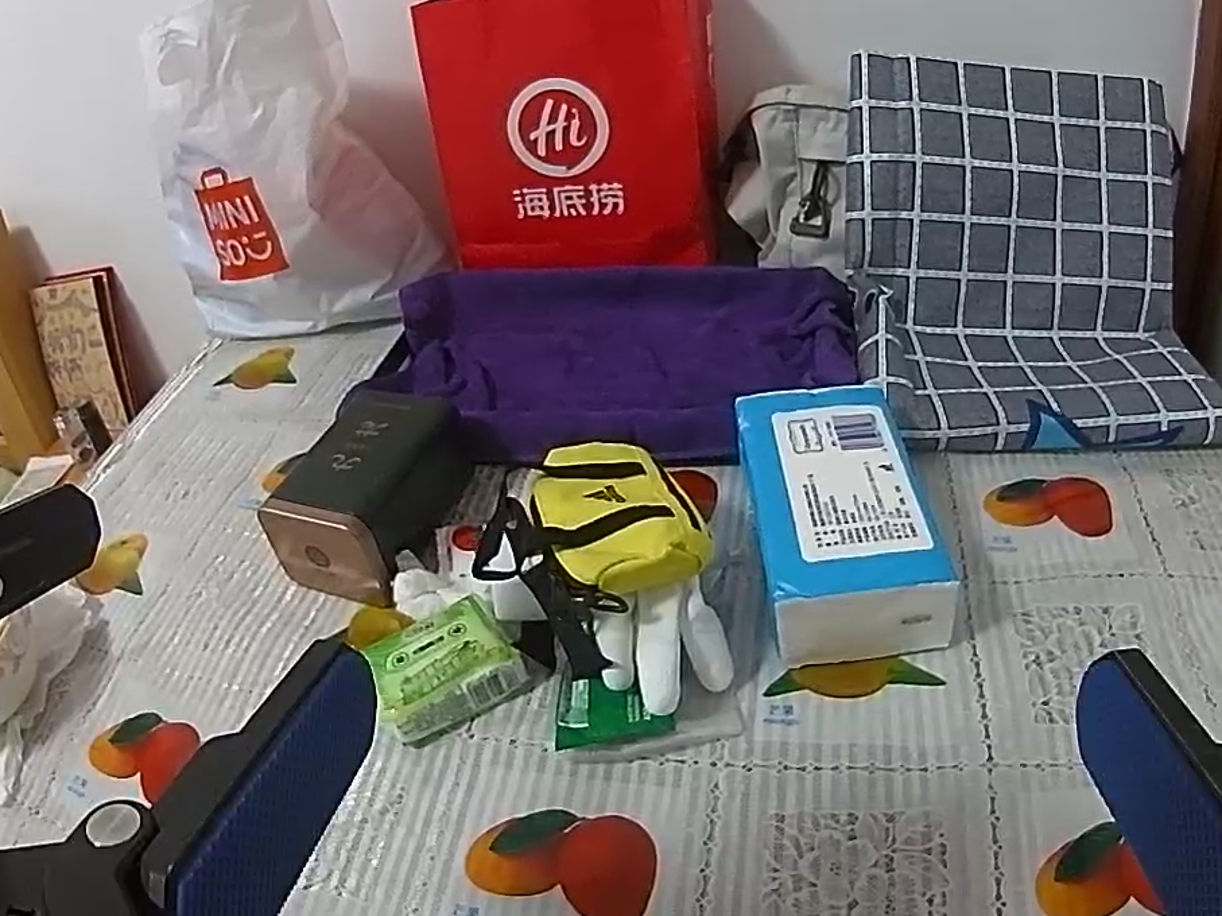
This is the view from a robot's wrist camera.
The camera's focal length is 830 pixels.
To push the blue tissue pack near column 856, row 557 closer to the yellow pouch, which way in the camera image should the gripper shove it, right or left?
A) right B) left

B

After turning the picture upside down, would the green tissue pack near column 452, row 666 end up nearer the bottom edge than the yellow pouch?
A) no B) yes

A

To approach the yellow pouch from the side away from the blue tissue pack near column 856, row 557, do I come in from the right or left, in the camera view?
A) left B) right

A

